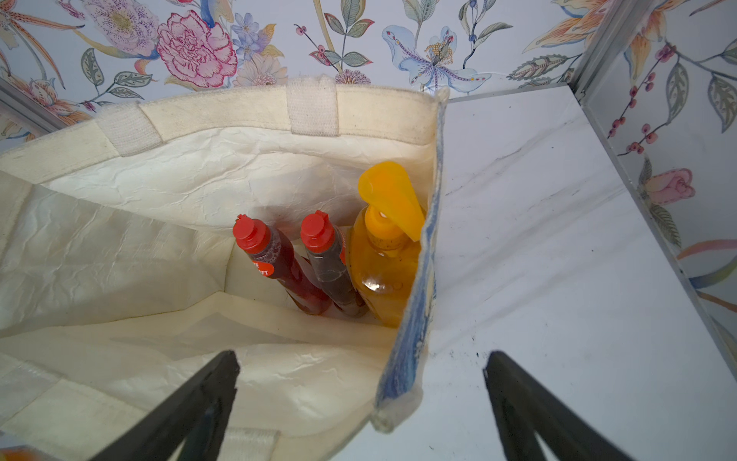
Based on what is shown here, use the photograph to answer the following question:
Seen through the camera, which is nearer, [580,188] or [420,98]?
[420,98]

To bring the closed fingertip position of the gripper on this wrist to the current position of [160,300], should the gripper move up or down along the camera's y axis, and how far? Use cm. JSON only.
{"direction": "down", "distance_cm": 4.3}

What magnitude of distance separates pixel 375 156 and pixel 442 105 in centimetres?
5.8

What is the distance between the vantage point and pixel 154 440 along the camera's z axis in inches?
2.36

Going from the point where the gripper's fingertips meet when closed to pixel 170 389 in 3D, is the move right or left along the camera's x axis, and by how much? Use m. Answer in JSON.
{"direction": "left", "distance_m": 0.138}

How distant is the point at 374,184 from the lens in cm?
15.5

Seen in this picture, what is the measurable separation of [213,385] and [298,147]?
17.5 cm

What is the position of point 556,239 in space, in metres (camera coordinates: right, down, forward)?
(0.296, 0.026, 0.386)

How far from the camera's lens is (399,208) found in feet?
0.494

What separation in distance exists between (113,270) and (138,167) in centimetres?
13.5

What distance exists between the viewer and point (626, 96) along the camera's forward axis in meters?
0.451

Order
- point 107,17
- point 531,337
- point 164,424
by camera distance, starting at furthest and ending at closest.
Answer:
point 107,17 > point 531,337 > point 164,424

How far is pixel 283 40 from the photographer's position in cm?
48.0

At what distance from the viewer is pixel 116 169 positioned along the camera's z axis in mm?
214

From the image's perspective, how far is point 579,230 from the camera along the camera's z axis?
0.386 m

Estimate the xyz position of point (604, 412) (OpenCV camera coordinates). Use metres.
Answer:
(0.279, 0.203, 0.293)

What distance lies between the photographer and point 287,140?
0.704ft

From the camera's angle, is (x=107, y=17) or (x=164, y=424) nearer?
(x=164, y=424)

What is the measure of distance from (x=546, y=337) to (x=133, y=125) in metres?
0.486

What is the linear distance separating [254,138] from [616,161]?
2.039 feet

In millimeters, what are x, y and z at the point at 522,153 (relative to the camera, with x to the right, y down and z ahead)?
(292, -113, 462)

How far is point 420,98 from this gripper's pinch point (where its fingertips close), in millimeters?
148

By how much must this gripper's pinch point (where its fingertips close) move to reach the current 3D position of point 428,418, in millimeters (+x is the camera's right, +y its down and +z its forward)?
(84, 175, 221)

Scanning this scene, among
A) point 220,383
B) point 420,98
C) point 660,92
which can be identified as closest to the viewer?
point 220,383

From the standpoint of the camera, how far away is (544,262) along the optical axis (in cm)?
37.5

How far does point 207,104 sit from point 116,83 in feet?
1.837

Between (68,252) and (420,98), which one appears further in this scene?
(68,252)
